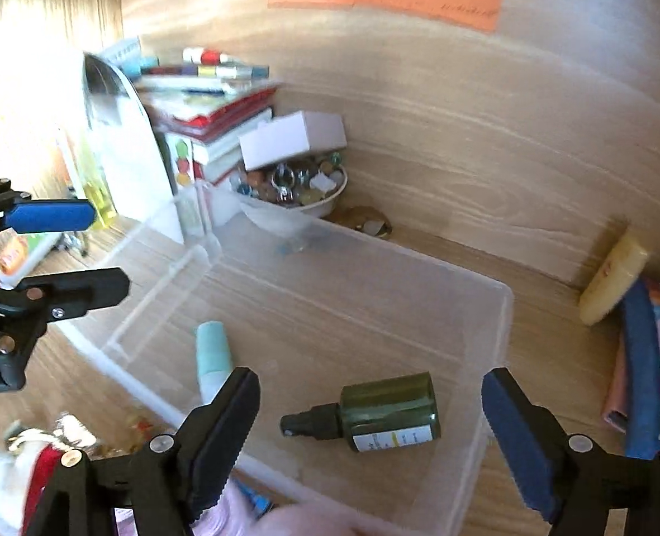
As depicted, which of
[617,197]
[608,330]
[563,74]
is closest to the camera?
[563,74]

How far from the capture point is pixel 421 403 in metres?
0.166

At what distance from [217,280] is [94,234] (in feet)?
0.651

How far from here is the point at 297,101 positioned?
31.9 cm

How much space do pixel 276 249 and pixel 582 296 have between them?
0.292m

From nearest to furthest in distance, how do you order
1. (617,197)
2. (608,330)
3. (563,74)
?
(563,74) < (617,197) < (608,330)

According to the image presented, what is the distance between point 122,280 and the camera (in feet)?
0.432

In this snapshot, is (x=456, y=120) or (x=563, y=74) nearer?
(x=563, y=74)

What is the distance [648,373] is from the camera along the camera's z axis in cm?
16.1

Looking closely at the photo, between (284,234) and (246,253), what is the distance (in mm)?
62

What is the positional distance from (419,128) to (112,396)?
1.110 ft

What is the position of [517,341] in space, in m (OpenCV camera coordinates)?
(0.155, 0.061, 0.253)

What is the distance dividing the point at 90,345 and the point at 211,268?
0.504 ft

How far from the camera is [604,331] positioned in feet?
0.835

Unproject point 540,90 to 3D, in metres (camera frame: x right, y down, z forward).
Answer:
(0.161, -0.145, 0.209)

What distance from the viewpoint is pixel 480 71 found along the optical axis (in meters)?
0.225

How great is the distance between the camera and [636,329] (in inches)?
7.64

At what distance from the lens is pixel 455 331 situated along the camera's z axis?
0.810ft

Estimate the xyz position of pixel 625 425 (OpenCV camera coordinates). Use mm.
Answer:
(233, 126, 177)

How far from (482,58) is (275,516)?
1.109ft

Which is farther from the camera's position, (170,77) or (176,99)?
(170,77)

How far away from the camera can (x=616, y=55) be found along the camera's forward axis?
6.06 inches
